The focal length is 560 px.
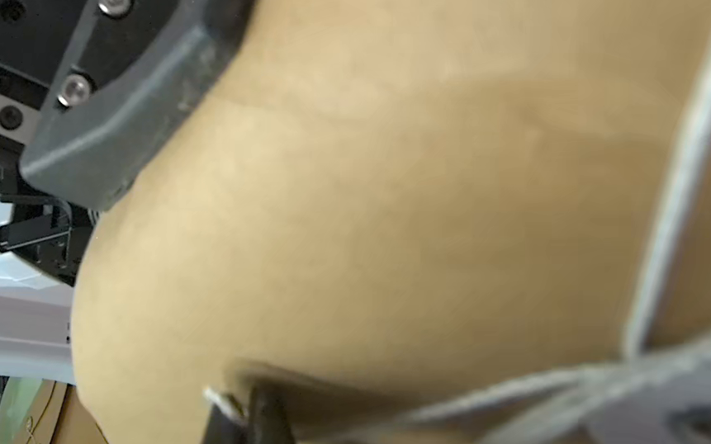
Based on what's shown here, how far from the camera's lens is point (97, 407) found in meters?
0.12

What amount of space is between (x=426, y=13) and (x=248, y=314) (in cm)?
4.8

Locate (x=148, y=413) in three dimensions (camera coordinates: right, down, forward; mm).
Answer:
(-41, 34, 110)

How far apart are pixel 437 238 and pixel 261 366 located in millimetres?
40

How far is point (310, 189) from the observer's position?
0.06 meters

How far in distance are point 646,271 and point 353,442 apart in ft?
0.17

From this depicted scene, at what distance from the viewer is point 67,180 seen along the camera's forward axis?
0.324 feet

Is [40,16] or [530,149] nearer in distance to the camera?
[530,149]

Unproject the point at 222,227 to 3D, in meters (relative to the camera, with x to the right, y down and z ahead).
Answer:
(-0.018, 0.001, 0.074)

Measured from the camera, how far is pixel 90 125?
8.6cm

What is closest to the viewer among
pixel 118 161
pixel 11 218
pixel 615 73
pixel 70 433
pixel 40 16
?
pixel 615 73

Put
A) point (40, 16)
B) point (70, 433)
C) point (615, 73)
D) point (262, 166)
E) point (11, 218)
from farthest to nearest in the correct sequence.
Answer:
point (70, 433) → point (11, 218) → point (40, 16) → point (262, 166) → point (615, 73)

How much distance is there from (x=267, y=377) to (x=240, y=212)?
2.8 centimetres

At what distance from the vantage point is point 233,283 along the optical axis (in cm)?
7.8

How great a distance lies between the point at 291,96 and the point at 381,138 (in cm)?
1.1

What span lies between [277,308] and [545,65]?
46mm

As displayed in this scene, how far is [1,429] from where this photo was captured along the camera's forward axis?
97.5cm

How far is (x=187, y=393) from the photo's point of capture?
0.329ft

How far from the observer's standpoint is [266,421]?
0.09 metres

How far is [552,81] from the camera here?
47 millimetres

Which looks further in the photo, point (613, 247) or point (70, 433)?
point (70, 433)

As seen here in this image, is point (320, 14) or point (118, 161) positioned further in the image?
point (118, 161)

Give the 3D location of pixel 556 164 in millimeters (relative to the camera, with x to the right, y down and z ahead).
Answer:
(16, -5, 51)
